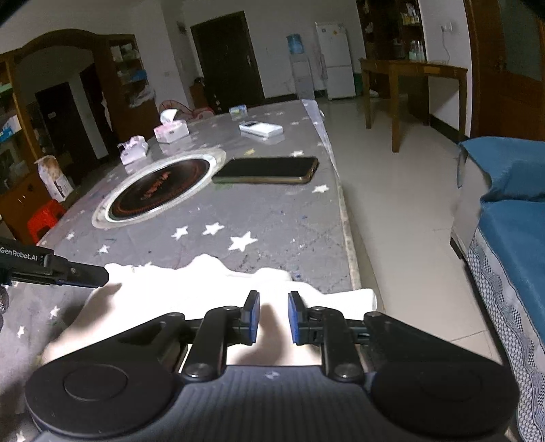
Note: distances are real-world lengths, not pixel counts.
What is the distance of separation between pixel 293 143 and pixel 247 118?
1.235ft

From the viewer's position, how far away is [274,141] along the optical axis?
0.51 meters

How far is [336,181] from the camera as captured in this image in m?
0.33

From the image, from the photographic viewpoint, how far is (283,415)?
1.64 inches

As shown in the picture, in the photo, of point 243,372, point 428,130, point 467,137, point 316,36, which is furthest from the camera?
point 316,36

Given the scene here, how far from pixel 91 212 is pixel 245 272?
0.46m

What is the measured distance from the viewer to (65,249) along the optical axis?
363mm

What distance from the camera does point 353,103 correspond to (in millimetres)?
3461

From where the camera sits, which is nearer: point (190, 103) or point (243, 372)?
point (243, 372)

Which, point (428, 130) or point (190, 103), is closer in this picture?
point (428, 130)

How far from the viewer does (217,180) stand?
0.40 metres

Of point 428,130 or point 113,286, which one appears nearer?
point 113,286

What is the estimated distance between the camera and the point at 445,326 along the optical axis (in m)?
0.73

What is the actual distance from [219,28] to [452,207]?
4705 mm

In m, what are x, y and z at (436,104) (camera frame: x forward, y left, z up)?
(1.963, -1.723, 1.375)

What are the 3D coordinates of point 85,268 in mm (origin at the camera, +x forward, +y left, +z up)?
(162, 151, -27)

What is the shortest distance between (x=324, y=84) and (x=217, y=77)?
1970 millimetres

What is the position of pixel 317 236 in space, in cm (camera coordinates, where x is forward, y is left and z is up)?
(25.1, -4.5, -0.1)

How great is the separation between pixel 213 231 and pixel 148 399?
10.34 inches

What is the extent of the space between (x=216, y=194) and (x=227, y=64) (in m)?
4.74

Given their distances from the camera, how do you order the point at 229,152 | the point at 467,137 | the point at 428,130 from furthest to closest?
the point at 428,130
the point at 467,137
the point at 229,152

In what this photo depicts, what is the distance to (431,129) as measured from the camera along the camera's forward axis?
221.5cm

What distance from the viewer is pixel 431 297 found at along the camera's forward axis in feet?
2.78
